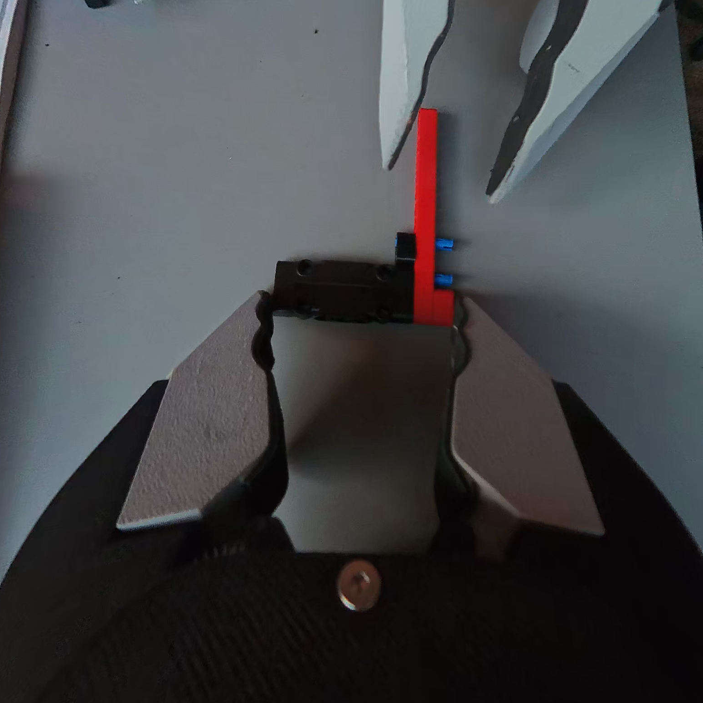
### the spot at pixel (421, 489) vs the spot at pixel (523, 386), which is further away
The spot at pixel (421, 489)

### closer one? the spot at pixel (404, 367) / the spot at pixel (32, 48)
The spot at pixel (404, 367)

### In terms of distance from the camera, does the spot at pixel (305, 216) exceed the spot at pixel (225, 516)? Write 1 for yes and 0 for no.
1

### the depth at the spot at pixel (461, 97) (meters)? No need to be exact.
0.17 meters

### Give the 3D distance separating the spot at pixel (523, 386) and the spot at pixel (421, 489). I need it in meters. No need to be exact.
0.07 meters

